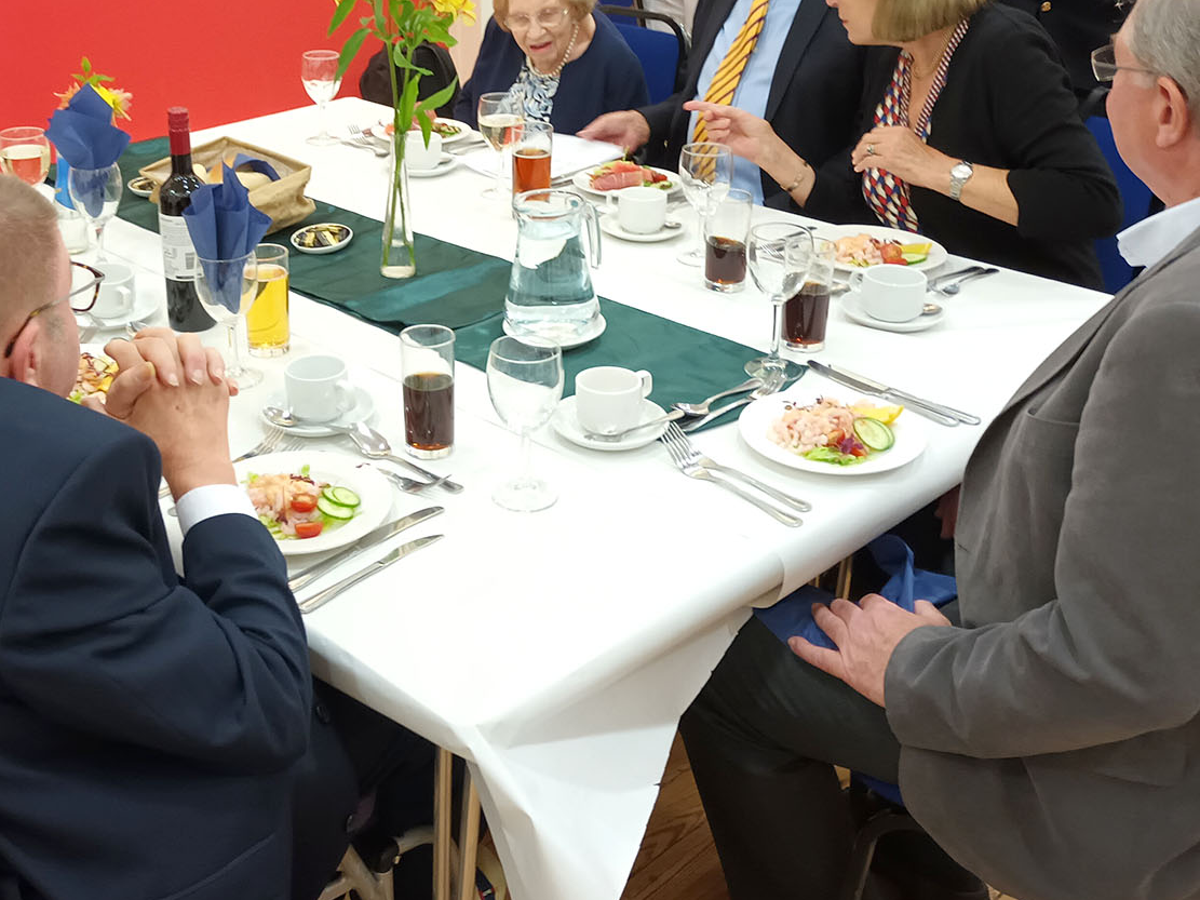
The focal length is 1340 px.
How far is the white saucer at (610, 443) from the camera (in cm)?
170.2
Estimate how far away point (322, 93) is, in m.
2.893
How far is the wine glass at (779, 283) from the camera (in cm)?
182.4
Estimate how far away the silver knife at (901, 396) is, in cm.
176.0
